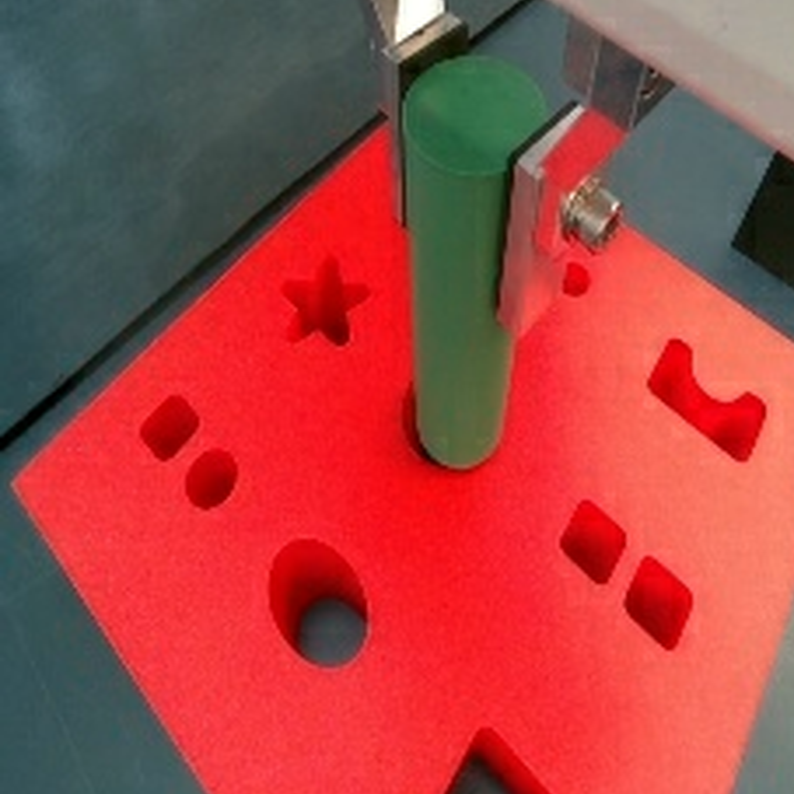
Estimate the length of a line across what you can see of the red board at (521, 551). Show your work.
True size ~ 24.5 cm
Edges: (110, 391), (775, 650)
Size in the image = sqrt((775 - 110)**2 + (650 - 391)**2) = 714 px
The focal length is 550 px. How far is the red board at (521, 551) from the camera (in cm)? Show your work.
Distance = focal length * true size / size in the image = 550 * 24.5 / 714 = 18.9 cm
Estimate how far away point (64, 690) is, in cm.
21.0
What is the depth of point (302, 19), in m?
0.323
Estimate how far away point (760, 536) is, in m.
0.189
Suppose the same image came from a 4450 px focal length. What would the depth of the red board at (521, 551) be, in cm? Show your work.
Distance = focal length * true size / size in the image = 4450 * 24.5 / 714 = 152.7 cm
